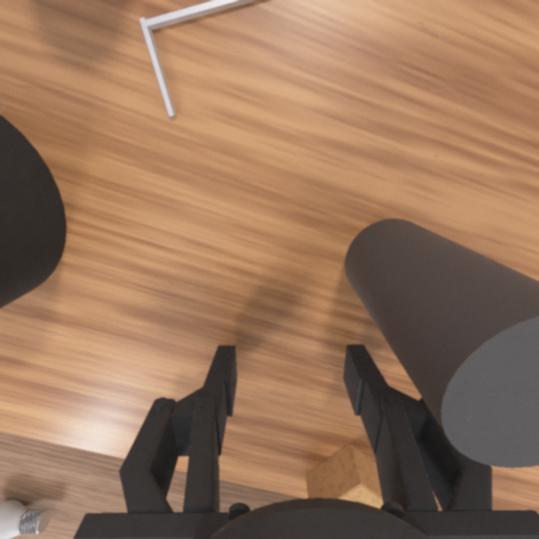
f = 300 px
Work out how much the end effector should move sideways and vertically to point at the cylinder at 456,335. Right: 3cm and up: 6cm.
The hex key at 174,19 is the target. How far do I shift sideways and vertically to align? Left: 4cm and up: 14cm.
left/right distance from the fingertips to the surface at 12,80 Left: 10cm.
Estimate the sideways and vertical offset of the bulb at 21,520 from the gripper's line of sight. Left: 16cm and down: 11cm.
The surface at 125,180 is on the left or the right of the end effector? Left.
does the gripper need to shift left to line up with the surface at 195,336
(yes/no) Yes.
What is the distance between the camera and the hex key at 174,19? ~10cm.
